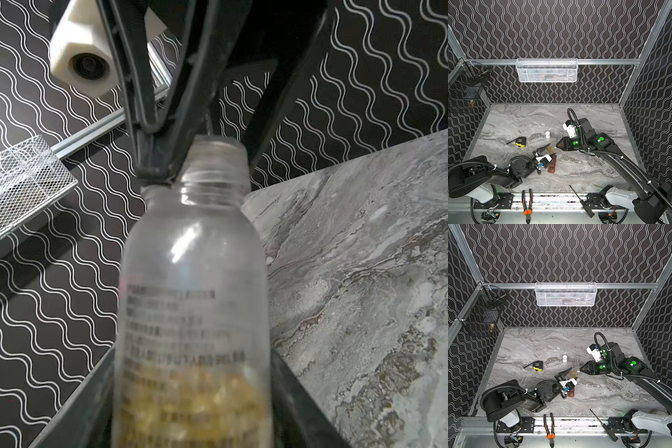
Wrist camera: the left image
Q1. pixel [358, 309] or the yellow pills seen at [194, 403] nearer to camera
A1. yellow pills seen at [194, 403]

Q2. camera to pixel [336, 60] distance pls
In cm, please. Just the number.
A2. 51.5

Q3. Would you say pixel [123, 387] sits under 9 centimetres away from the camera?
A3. Yes.

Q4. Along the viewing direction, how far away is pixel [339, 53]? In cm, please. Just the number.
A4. 50.5

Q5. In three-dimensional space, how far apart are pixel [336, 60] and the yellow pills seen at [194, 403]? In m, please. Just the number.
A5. 0.616

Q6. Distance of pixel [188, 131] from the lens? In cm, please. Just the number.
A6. 7.0

